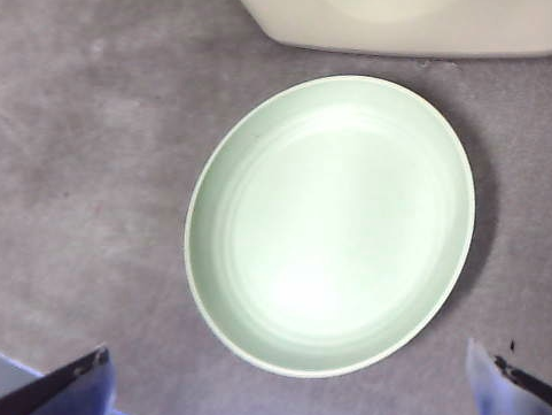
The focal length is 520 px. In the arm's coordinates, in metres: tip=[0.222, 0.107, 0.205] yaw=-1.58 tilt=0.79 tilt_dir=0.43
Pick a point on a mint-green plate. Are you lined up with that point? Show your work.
Mint-green plate: pixel (328, 229)
Spot straight below the gripper: (422, 405)
Gap right in the picture ≈ -0.052 m
Gap up in the picture ≈ 0.114 m
Picture right, in the arm's axes = (cos(yaw), sin(yaw)) = (cos(-1.58), sin(-1.58)) = (-0.009, -1.000)
Picture up, in the arm's axes = (-sin(yaw), cos(yaw)) = (1.000, -0.009)
Move = gap right × picture right + gap up × picture up = -0.052 × (-0.009, -1.000) + 0.114 × (1.000, -0.009) = (0.114, 0.051) m
Goal = tip + move = (0.222, 0.107) + (0.114, 0.051) = (0.336, 0.158) m
Length of the move = √(0.114² + 0.051²) = 0.125 m
Lined up (within 0.02 m)? 0.125 ≥ 0.02, so no
